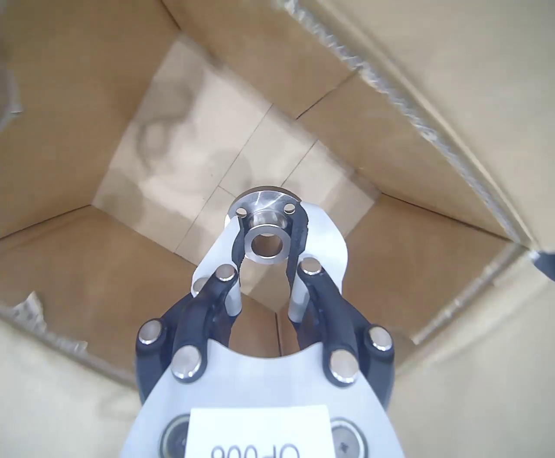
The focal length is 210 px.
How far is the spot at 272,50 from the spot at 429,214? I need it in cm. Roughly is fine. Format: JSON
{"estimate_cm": 18}
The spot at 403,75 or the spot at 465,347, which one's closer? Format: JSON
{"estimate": "spot at 403,75"}
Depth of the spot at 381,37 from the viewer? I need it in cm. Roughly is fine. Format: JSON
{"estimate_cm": 7}
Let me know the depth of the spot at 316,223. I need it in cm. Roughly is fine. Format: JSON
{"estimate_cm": 11}
